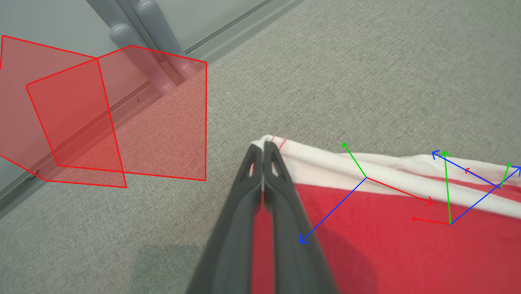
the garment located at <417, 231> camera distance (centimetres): 13.7
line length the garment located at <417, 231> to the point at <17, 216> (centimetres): 29.2
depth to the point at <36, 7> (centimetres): 25.6
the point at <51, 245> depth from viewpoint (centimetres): 15.0
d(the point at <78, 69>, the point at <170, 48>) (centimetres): 17.9
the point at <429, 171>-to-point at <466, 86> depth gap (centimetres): 3.3
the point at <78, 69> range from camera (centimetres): 36.4
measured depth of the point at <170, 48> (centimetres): 45.9
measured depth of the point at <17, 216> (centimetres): 16.0
